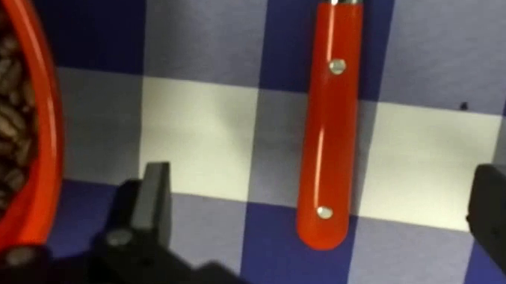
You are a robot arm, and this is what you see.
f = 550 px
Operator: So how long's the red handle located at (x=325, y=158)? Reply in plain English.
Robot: I'd say 3.4 inches.
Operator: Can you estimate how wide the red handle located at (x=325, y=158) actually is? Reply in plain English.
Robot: Looks like 0.6 inches.
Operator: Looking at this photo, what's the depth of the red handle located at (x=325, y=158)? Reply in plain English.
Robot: About 7.3 inches from the camera.
